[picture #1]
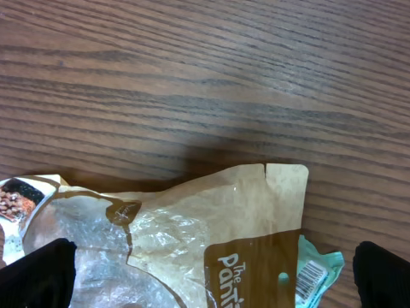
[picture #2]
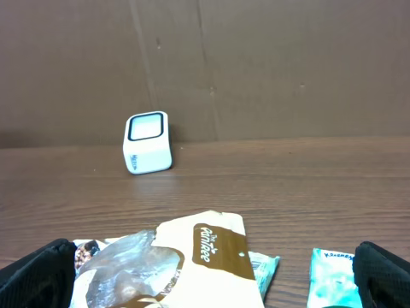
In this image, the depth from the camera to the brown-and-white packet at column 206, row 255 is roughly 0.276 meters.
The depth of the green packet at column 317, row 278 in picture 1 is 0.183 meters.
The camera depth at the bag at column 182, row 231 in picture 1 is 0.158 meters.
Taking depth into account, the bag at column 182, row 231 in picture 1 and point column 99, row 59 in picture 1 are 0.129 meters apart.
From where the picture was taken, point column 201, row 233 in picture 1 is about 0.157 meters away.
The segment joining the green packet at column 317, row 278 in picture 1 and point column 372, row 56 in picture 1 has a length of 0.150 meters.
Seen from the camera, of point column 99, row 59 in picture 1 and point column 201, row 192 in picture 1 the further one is point column 99, row 59 in picture 1.
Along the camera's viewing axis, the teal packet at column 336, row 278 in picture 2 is 0.251 meters out.
